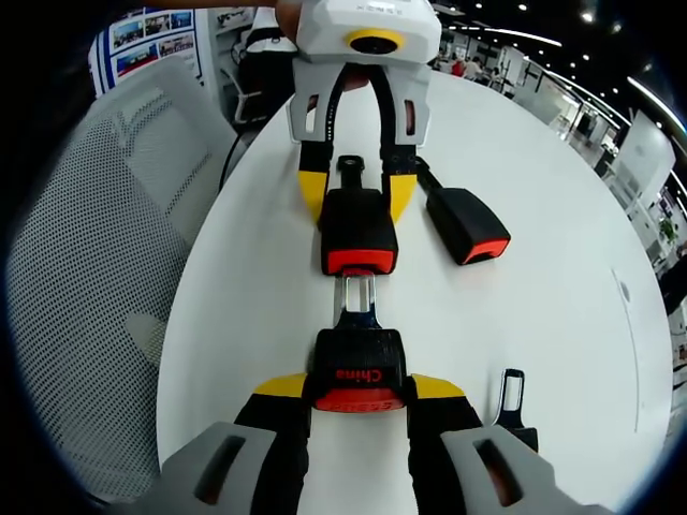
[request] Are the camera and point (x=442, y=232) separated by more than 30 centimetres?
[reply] Nope
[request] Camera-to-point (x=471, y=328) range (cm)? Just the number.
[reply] 14.8
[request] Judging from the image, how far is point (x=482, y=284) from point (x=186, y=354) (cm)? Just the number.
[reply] 24.1
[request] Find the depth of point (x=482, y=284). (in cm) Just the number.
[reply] 16.8
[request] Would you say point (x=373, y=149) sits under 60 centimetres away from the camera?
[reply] Yep
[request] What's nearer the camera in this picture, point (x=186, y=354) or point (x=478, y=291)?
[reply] point (x=186, y=354)
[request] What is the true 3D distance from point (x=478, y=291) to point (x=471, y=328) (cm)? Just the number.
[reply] 3.4
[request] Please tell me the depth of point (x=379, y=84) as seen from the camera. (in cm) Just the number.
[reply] 12.3
